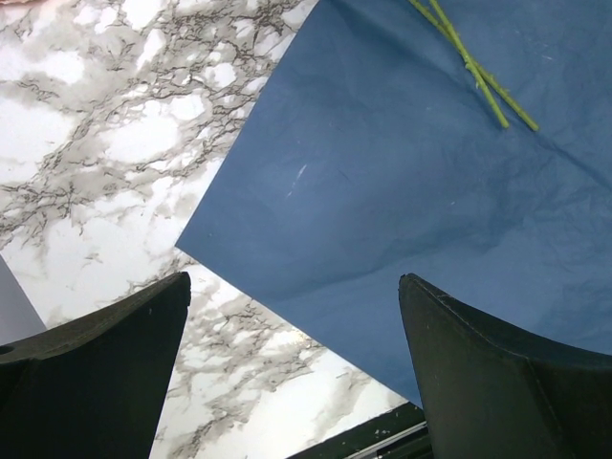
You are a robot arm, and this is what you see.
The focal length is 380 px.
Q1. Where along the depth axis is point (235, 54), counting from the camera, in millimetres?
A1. About 338 millimetres

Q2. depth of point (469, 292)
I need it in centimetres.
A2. About 34.8 centimetres

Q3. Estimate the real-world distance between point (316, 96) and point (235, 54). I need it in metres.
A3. About 0.083 metres

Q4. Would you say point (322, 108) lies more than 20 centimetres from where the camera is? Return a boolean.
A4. True

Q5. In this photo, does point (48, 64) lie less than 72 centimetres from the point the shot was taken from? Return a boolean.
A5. True

